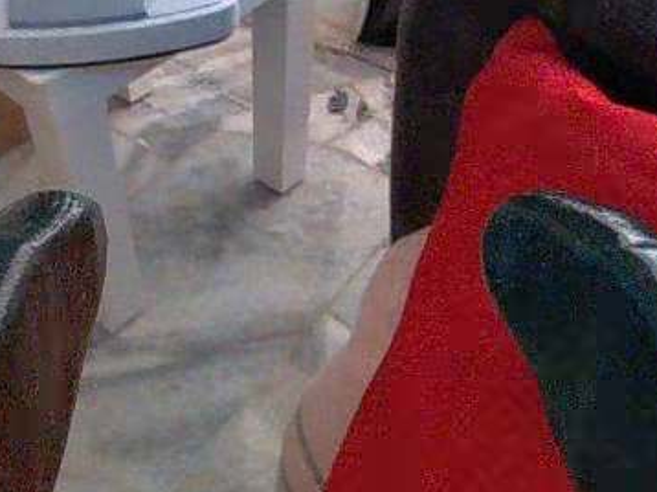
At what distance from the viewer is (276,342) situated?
31.83 inches

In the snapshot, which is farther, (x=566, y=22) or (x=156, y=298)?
(x=156, y=298)

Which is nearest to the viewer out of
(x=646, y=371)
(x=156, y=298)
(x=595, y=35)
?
(x=646, y=371)

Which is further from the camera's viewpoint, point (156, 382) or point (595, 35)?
point (156, 382)

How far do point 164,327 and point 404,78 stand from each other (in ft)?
1.46

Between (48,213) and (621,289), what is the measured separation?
0.206ft

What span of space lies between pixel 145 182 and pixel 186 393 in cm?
29.8

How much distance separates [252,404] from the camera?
763 mm

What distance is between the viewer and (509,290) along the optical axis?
0.10 metres

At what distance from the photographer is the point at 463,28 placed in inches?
16.13

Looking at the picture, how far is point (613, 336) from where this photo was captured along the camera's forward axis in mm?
78

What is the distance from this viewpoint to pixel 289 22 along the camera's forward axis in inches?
29.71

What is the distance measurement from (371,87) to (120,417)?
1.936ft

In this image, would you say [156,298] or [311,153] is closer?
[156,298]

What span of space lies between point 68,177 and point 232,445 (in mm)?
305

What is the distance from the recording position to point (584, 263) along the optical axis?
0.274ft

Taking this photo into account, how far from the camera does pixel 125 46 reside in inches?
20.22

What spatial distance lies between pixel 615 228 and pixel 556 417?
0.02 metres

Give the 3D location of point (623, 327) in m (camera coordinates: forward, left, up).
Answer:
(0.076, -0.028, -0.008)

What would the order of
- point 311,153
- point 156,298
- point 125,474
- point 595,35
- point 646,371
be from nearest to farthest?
point 646,371
point 595,35
point 125,474
point 156,298
point 311,153

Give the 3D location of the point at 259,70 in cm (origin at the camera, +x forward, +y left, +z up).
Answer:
(82.0, 7.8, 19.7)

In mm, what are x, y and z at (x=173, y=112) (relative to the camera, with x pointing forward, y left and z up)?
(1015, 217, 186)

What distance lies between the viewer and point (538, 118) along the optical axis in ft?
1.04
